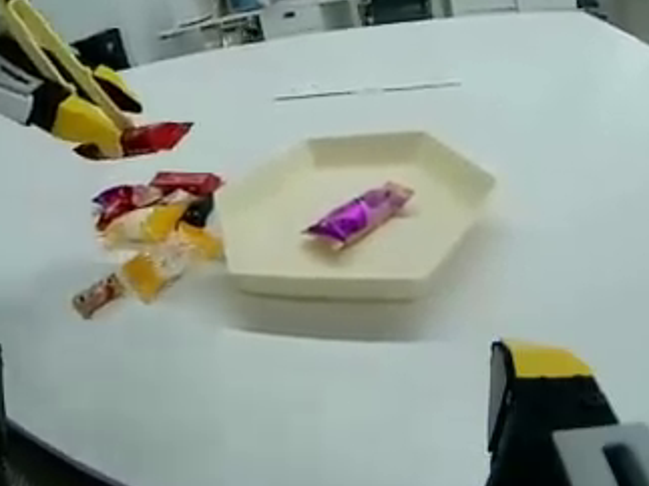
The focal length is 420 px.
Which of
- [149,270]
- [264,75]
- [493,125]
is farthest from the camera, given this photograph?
[264,75]

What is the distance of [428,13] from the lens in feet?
8.765

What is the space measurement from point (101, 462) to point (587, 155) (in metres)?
0.445

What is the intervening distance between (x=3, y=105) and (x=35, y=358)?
0.588 ft

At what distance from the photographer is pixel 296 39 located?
1.079 meters

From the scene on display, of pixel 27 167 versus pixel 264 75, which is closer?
pixel 27 167

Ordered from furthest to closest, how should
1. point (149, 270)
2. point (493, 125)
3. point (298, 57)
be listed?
point (298, 57) → point (493, 125) → point (149, 270)

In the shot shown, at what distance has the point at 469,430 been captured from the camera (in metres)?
0.180

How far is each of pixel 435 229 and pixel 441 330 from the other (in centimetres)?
9.0

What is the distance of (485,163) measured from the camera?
371 mm

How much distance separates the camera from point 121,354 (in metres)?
0.247

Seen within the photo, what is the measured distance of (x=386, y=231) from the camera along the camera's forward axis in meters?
0.311

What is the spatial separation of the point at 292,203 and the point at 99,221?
194 millimetres

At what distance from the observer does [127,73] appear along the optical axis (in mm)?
1210

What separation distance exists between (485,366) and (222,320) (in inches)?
6.41

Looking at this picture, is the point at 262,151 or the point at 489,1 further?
the point at 489,1

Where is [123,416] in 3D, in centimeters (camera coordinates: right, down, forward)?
(-10.7, 10.4, 20.7)

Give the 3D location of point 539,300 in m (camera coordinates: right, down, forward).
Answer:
(0.132, 0.040, 0.234)

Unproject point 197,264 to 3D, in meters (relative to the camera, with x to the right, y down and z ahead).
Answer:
(-0.097, 0.018, 0.319)

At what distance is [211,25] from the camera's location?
2366 mm

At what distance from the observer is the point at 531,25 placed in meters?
0.822

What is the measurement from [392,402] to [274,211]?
20.5 cm

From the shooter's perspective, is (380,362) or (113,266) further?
(113,266)
